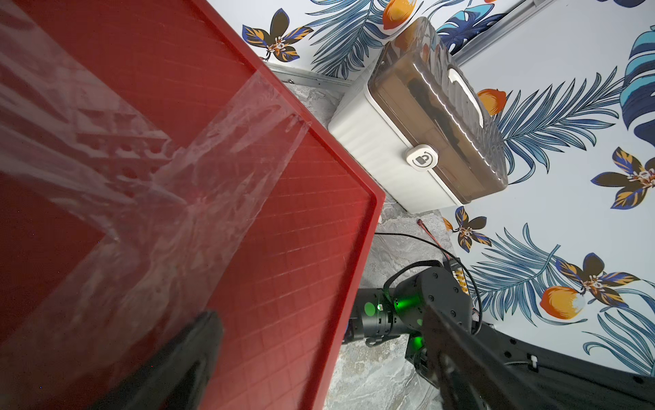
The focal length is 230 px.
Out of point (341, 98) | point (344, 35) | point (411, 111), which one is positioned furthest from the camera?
point (341, 98)

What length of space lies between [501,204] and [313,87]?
60.1 centimetres

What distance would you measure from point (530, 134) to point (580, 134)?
3.38 inches

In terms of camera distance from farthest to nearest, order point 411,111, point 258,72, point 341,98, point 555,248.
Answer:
point 555,248
point 341,98
point 411,111
point 258,72

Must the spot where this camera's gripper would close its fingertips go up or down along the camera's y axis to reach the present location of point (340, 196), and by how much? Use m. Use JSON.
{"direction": "up", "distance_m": 0.049}

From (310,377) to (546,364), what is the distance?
0.306 metres

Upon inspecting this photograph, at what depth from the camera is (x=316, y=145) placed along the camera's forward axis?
0.561 ft

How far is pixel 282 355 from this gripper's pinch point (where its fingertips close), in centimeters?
3.8

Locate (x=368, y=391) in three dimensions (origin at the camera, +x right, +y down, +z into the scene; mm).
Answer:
(76, 302, 375)

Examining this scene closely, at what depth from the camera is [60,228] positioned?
83mm

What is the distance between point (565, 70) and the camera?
521 mm

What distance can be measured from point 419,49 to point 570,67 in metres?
0.453

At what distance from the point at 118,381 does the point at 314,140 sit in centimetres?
15.0

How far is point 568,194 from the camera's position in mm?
550

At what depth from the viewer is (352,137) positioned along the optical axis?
476 mm

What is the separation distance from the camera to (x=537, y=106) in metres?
0.566

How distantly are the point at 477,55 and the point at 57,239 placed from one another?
0.850 meters

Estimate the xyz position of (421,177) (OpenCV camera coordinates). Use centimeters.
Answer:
(20.7, -3.3, 47.6)

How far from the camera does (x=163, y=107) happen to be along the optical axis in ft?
0.374

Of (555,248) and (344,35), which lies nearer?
(344,35)

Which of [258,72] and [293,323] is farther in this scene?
[258,72]

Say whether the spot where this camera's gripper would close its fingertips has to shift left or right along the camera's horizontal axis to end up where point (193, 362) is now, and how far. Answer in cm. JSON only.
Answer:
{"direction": "left", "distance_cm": 4.4}

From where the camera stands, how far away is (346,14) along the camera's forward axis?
0.429 meters

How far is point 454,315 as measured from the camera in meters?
0.255

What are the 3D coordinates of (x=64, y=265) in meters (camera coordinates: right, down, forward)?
(-0.092, 0.024, 0.082)

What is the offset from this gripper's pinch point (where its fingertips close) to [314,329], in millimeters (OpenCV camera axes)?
(-5, 21, 34)

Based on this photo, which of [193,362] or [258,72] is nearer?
[193,362]
